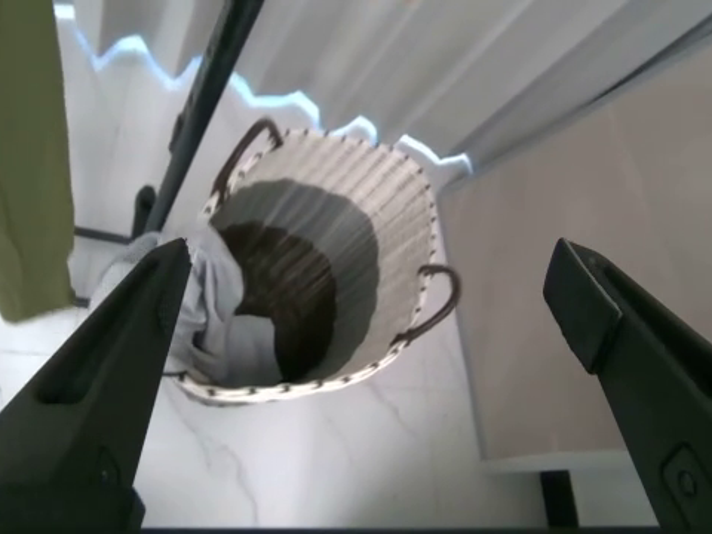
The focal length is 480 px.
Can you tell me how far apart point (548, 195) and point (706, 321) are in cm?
44.1

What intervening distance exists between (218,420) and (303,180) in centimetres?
49.0

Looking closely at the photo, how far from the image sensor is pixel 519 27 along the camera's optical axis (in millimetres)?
1082

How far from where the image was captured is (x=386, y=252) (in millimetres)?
860

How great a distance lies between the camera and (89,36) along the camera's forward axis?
103.1cm

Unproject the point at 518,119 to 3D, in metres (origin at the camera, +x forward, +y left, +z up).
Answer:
(1.373, -0.457, 0.418)

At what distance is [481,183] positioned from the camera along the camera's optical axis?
1377 mm

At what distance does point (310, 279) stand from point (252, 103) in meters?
0.531

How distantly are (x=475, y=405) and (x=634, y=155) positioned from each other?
2.292 feet

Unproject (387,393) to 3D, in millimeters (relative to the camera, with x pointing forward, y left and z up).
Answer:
(1138, -73, -300)

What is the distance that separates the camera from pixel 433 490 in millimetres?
1114

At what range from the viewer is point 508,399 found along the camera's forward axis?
1.192 meters

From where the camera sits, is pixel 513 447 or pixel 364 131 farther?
pixel 364 131

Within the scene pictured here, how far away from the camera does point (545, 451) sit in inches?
43.41

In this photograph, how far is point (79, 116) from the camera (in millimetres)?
989

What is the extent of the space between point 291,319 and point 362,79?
626mm

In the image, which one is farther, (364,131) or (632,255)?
(364,131)

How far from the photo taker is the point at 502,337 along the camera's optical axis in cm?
123.6

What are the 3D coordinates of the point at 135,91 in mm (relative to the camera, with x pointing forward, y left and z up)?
(1077, 509, 406)

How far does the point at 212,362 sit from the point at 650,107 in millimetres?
1028

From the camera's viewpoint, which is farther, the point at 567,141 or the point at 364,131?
the point at 364,131
